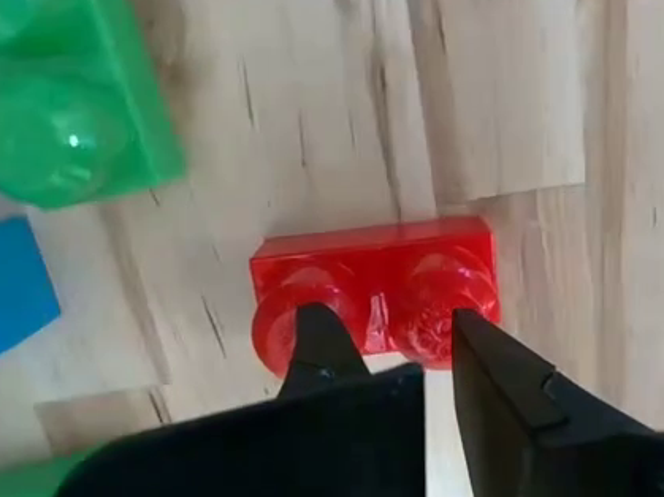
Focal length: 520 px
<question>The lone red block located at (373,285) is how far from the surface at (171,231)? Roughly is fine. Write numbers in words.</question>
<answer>Two inches.</answer>
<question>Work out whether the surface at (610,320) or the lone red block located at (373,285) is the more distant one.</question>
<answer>The surface at (610,320).</answer>
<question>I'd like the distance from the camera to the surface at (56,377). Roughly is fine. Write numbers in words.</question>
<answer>Six inches.</answer>
